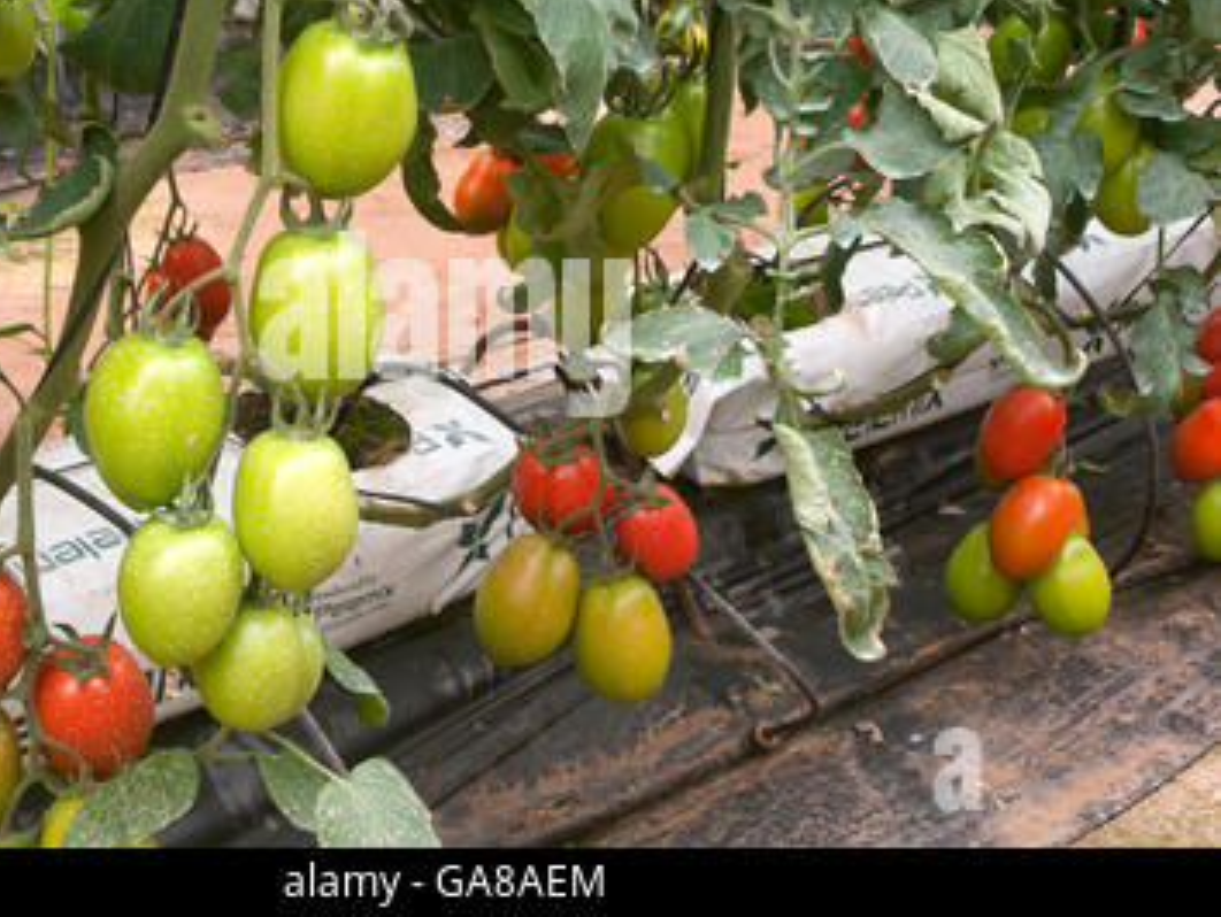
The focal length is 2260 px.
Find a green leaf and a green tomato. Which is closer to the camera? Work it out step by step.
Green leaf: pixel (839, 532), depth ≈ 78.2 cm
Green tomato: pixel (346, 108), depth ≈ 68.6 cm
Depths: 68.6 < 78.2
Closer to the camera: green tomato
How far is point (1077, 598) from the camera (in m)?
1.242
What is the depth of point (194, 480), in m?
0.707
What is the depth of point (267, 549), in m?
0.699
